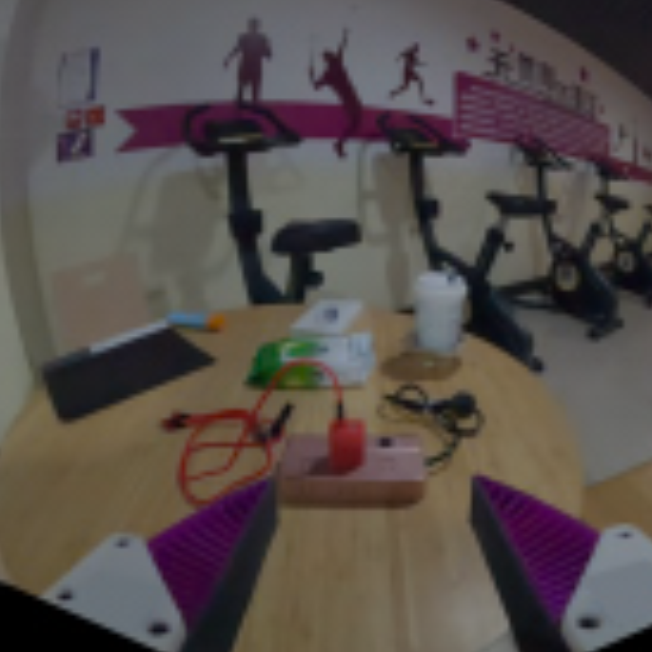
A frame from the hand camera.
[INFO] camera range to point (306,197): 2.36 meters
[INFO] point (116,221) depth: 1.89 meters
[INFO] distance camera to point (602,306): 2.68 meters
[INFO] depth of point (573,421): 1.76 meters
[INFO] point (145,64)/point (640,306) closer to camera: point (145,64)
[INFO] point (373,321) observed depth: 0.91 meters
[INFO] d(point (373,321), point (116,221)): 1.62 meters
